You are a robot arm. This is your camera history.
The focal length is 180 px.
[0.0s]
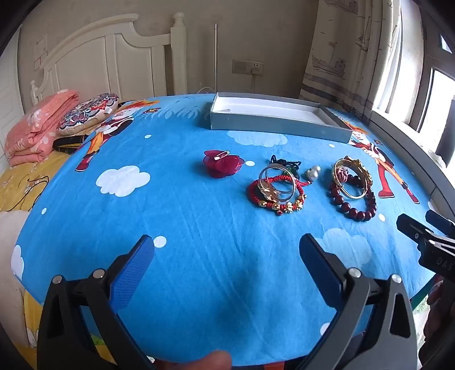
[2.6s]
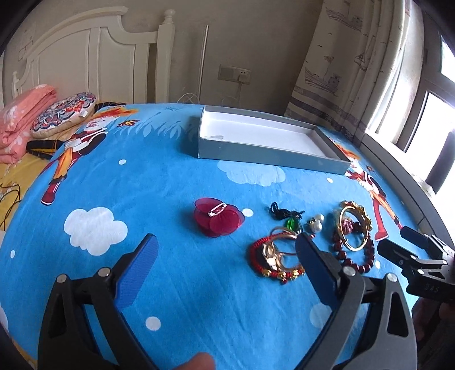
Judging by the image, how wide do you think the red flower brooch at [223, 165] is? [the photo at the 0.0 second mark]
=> approximately 4.4 centimeters
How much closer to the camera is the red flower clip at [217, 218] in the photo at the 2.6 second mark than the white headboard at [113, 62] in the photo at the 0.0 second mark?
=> 53.4 centimeters
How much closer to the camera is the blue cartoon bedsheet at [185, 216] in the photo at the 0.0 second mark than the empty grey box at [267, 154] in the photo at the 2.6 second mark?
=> 8.9 centimeters
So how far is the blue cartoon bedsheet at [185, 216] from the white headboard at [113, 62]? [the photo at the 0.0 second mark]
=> approximately 114.5 centimeters
